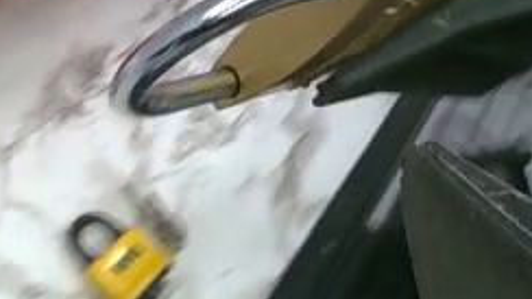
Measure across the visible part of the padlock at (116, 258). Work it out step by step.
Physical size ≈ 4.9 cm
Opposite edges: (88, 283), (148, 232)
Apparent size = √((148 - 88)² + (283 - 232)²) = 79 px
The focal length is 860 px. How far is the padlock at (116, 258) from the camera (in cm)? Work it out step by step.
Depth = focal length · physical size / apparent size = 860 · 4.9 / 79 = 53.3 cm
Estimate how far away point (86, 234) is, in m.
0.553
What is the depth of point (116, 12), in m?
0.673
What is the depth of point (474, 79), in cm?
25.7
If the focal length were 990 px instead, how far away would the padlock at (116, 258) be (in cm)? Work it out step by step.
Depth = focal length · physical size / apparent size = 990 · 4.9 / 79 = 61.4 cm
